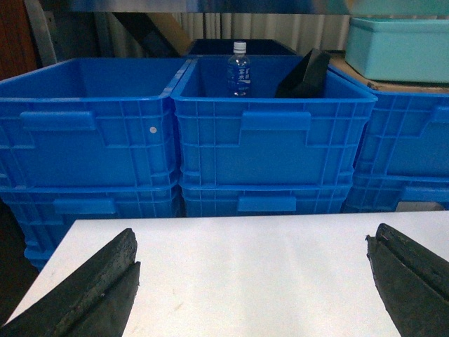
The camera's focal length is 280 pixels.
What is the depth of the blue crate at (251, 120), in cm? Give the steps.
Real span ~ 29.7 cm
Edges: (178, 120), (366, 120)
Span in the image = 366 - 178 = 188 px
Depth = focal length * real span / span in the image = 280 * 29.7 / 188 = 44.2 cm
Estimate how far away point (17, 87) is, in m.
0.51
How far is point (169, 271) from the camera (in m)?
0.40
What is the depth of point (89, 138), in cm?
43.6
